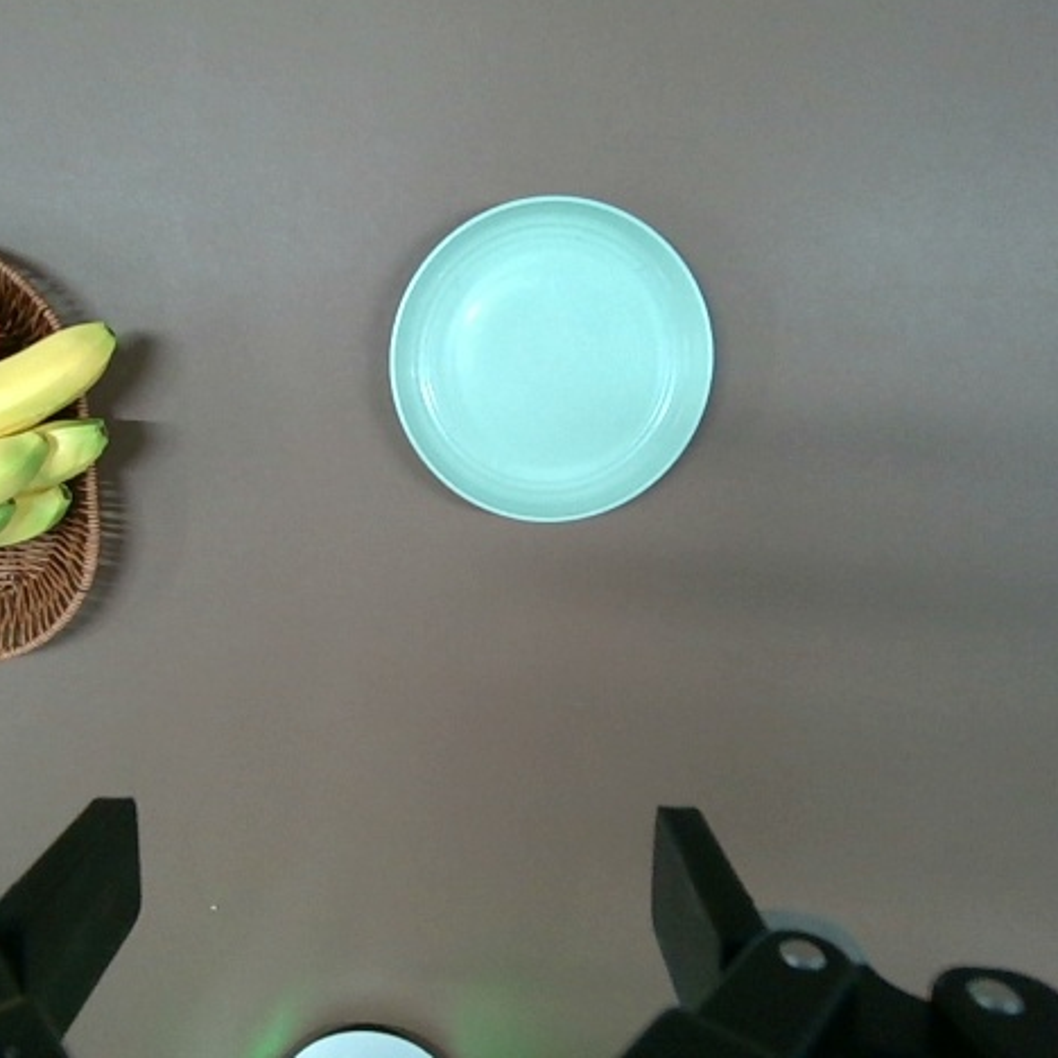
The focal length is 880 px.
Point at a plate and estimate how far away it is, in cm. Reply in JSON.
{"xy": [552, 358], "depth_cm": 56.0}
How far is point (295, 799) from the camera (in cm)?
64.7
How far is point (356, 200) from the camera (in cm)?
54.4
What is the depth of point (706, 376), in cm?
54.1
